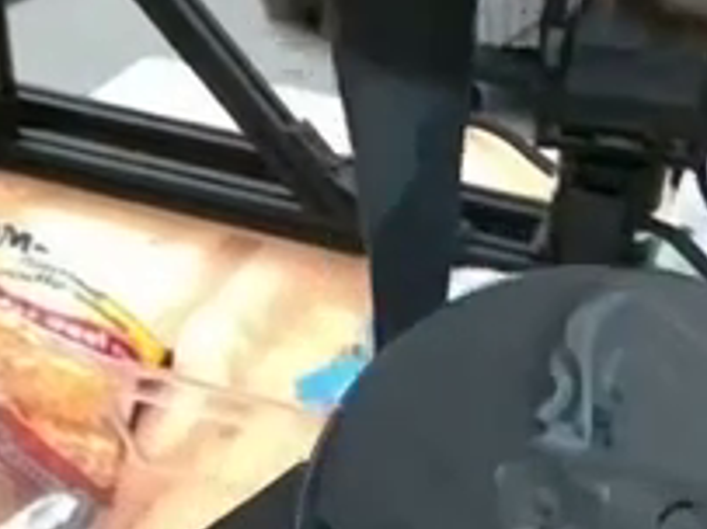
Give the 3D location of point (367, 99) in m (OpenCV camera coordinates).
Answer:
(0.002, -0.020, 0.142)

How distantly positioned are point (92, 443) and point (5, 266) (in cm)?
8.6

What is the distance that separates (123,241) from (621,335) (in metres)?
0.555

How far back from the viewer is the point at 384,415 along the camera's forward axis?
0.271ft

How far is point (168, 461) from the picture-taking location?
0.472 meters

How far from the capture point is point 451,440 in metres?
0.080

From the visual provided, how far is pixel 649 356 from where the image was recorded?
0.267 feet

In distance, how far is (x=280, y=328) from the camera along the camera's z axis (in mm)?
555

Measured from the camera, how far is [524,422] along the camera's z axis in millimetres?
80

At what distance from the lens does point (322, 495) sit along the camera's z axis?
8.0 cm

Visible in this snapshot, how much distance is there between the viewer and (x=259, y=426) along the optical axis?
49.3cm

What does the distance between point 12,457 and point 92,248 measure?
0.207 meters

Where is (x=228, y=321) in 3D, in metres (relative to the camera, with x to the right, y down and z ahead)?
(-0.059, 0.029, 0.560)

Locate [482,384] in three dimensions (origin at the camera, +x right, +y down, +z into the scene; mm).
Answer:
(10, 9, 83)

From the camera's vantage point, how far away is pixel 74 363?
17.07 inches
